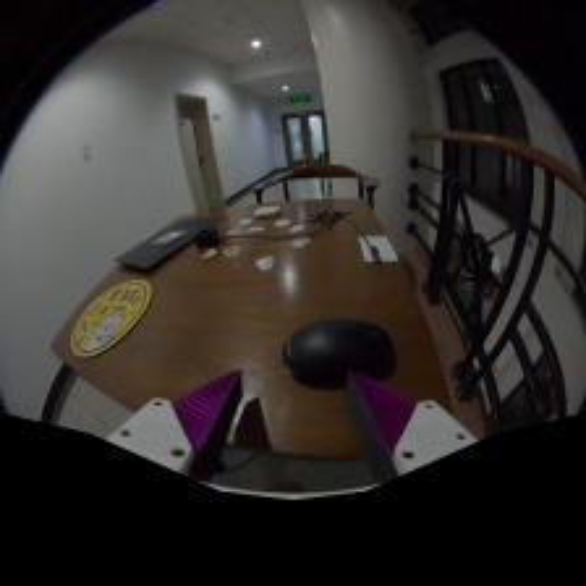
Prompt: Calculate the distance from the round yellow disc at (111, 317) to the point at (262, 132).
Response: 6651 millimeters

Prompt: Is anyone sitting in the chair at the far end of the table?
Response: No, it's empty.

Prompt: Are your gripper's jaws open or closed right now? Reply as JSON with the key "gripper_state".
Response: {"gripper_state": "open"}

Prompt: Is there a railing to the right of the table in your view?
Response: Yes, there is.

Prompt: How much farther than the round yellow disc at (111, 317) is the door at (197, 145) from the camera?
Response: 2646 millimeters

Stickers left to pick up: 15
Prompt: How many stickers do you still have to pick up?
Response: 15 stickers

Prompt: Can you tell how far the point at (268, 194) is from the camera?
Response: 4170 millimeters

